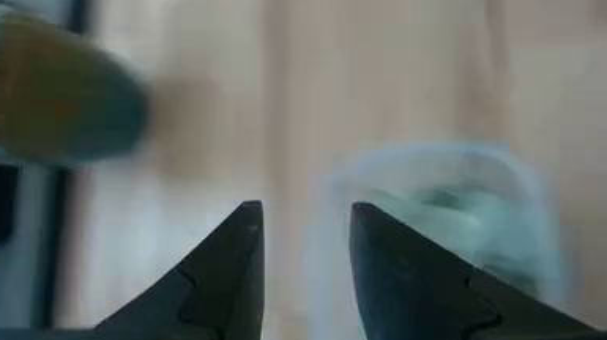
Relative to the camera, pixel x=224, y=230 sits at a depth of 0.09 metres.
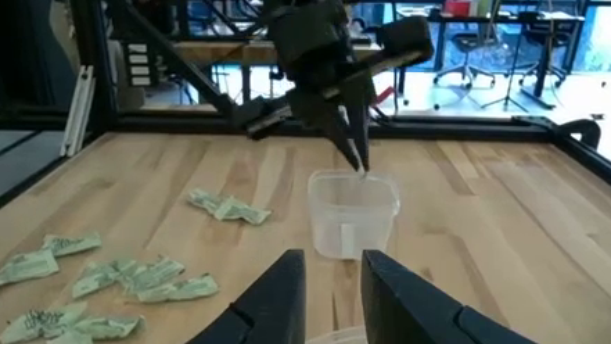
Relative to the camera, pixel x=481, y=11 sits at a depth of 3.57 metres.
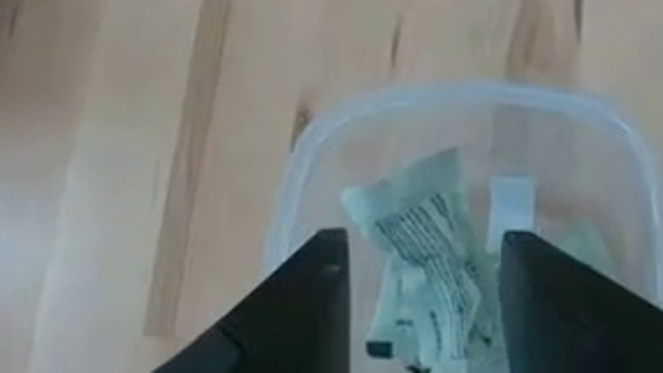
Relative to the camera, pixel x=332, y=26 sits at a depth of 0.24 metres.
